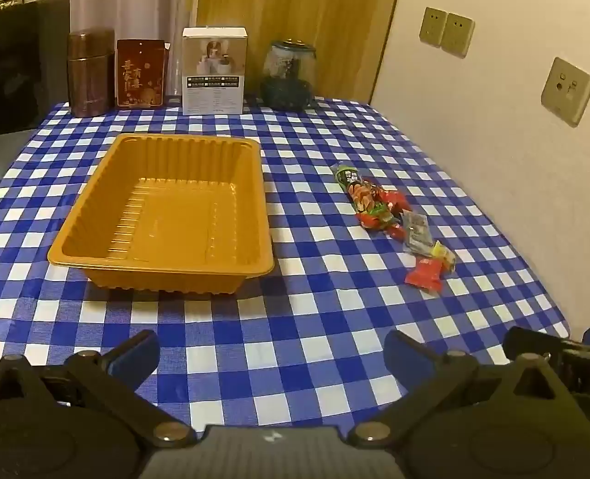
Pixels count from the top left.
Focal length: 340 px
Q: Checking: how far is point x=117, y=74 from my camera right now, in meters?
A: 0.60
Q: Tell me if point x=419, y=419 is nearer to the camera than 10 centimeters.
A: Yes.
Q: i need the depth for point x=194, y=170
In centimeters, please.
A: 49
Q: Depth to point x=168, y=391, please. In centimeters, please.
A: 25
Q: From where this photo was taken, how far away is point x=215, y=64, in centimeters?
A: 62
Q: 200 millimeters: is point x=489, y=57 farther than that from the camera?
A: Yes.
